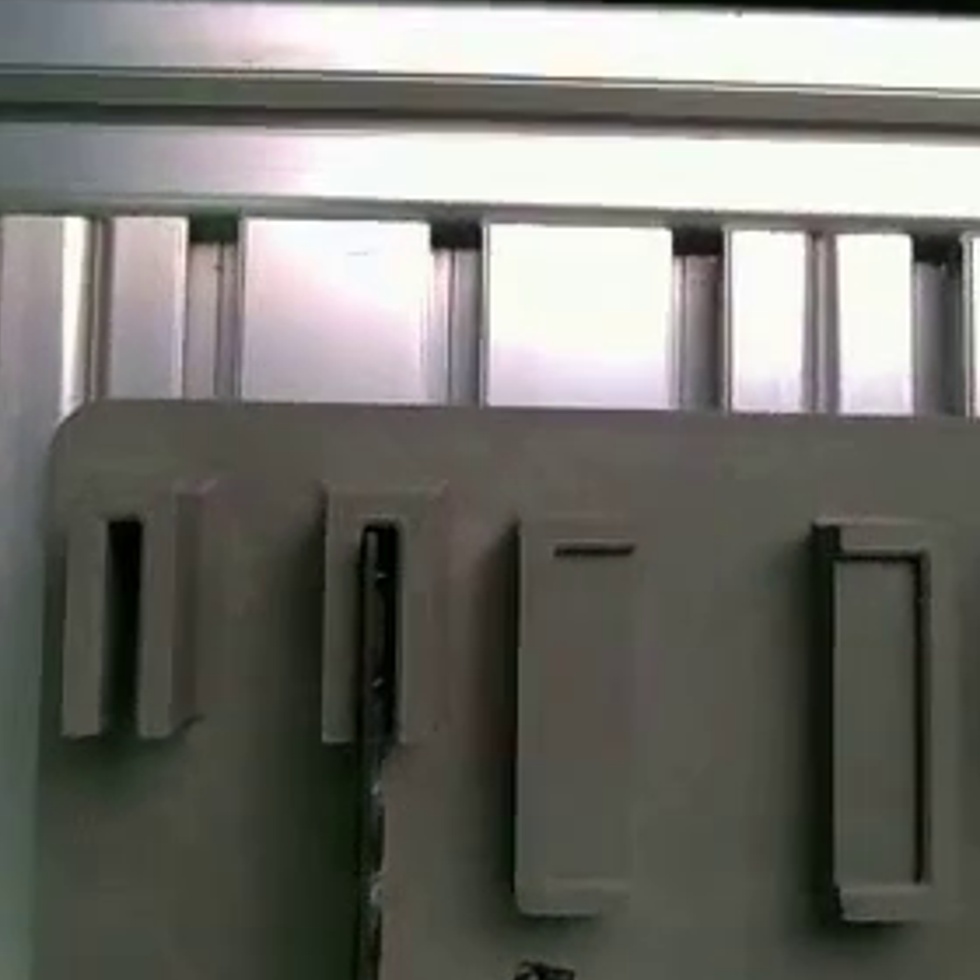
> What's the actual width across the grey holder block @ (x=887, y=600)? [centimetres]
1.9cm
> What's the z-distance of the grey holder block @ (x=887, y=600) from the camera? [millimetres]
209mm
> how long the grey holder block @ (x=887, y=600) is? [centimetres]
5.9cm
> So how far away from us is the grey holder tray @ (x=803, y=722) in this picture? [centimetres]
21.6cm
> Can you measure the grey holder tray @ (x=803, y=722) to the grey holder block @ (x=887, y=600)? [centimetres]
2.4cm
